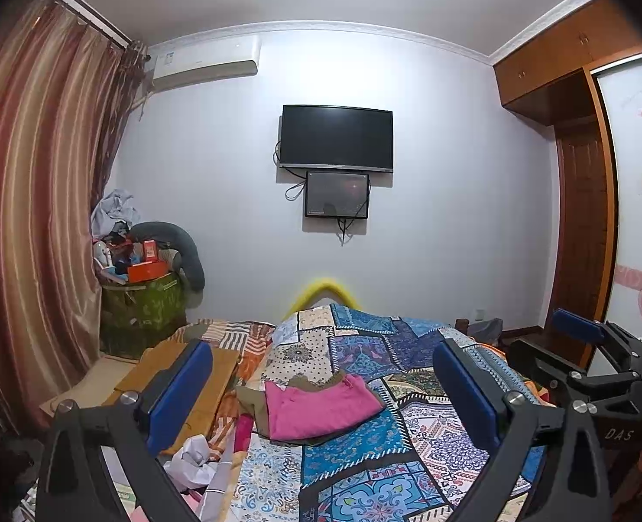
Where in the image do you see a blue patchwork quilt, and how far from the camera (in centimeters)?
(364, 454), 37.1 centimeters

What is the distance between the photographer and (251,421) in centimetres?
50.1

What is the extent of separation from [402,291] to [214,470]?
164.0 centimetres

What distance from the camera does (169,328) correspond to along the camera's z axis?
4.670 ft

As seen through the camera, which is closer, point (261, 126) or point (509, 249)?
point (261, 126)

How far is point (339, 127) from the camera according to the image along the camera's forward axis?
1.560 metres

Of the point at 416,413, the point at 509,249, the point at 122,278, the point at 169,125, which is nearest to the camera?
the point at 416,413

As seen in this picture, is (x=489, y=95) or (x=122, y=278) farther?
(x=489, y=95)

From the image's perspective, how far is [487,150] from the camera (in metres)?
1.668

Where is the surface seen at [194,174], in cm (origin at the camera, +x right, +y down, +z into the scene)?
(-87.2, -60.4, 162.9)

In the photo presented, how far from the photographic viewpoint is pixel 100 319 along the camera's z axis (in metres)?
1.139

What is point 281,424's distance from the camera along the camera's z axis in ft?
1.599

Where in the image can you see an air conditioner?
(203, 63)

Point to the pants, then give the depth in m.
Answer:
[321,409], 0.541 m

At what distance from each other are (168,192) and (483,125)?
2.453 m

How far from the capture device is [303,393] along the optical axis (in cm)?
60.8

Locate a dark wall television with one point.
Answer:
(337, 138)

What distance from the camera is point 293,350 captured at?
838mm

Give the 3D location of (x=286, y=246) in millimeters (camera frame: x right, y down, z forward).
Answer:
(-227, -92, 1730)

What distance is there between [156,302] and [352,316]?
111.3 centimetres

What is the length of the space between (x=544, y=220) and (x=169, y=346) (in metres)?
2.856
